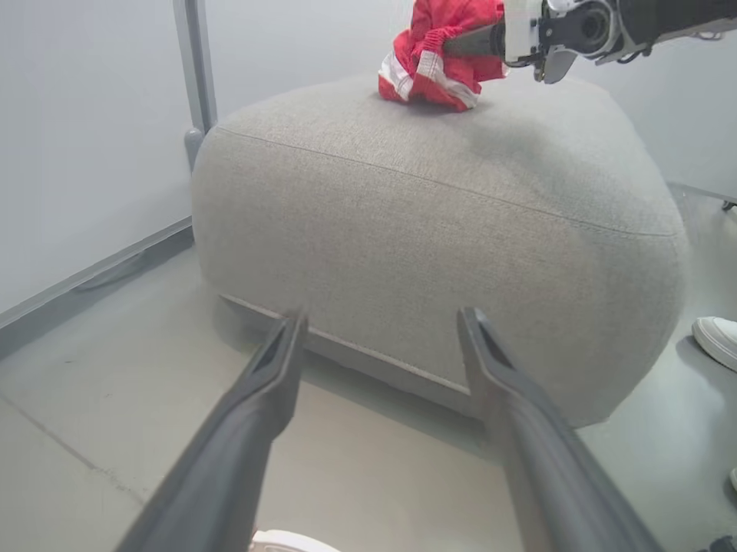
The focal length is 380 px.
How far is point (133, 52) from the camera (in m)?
0.534
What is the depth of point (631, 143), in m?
0.439
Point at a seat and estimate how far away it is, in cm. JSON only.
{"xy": [435, 230], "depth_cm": 33.2}
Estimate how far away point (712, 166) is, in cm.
109.3
